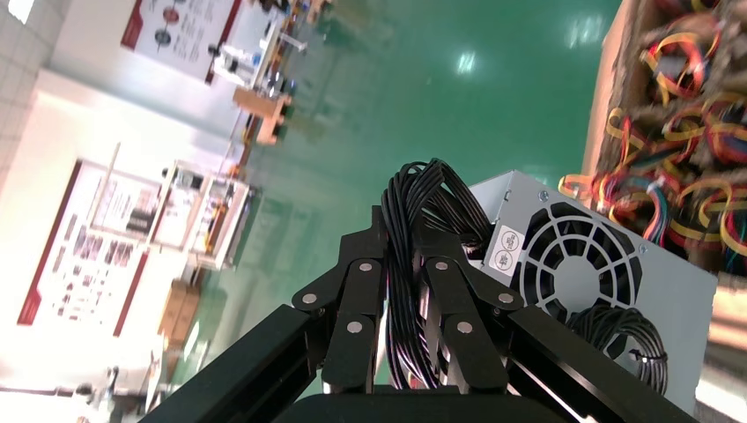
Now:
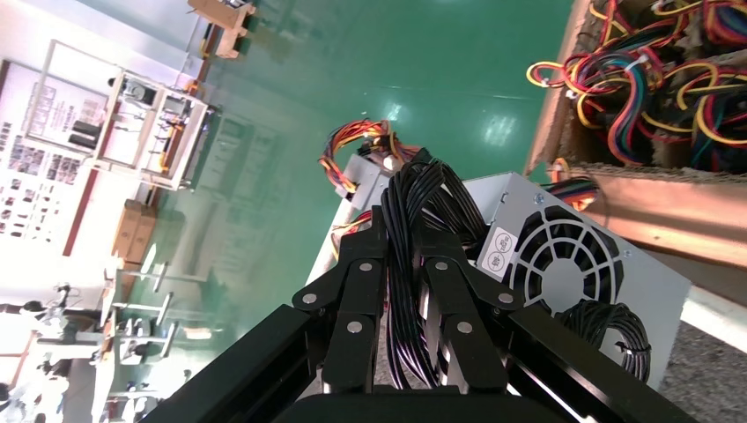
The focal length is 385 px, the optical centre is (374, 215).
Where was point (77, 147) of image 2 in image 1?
[133, 233]
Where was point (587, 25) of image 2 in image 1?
[606, 143]
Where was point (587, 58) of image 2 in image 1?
[610, 176]
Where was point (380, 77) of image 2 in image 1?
[410, 153]
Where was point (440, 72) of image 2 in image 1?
[468, 147]
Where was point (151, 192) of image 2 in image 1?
[196, 272]
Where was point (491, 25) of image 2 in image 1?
[513, 101]
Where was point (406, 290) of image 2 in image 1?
on the gripper
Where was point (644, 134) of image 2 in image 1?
[675, 241]
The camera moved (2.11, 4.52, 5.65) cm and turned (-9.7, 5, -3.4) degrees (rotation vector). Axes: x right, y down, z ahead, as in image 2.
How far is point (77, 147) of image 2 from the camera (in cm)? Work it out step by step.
In image 1: (133, 233)
Lens distortion: small
With the camera's turn undone = (133, 233) rotated by (9.7, -5, 3.4) degrees = (82, 150)
Shift in x = 82 - 77 = 5 px, too small to triangulate
Depth by eye ≈ 560.6 cm
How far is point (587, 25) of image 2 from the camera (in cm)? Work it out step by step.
In image 1: (606, 143)
Lens distortion: small
With the camera's turn undone = (606, 143) rotated by (9.7, -5, 3.4) degrees = (577, 91)
Shift in y = 91 - 25 = 66 px
Pixels from centre = 91 - 215 = -124 px
Depth = (focal length * move down - pixels from centre * move ahead) / shift = (385 * 4.52 - (-124) * 5.65) / 66 = (1740.2 - (-700.6)) / 66 = 2440.8 / 66 = 37.0 cm
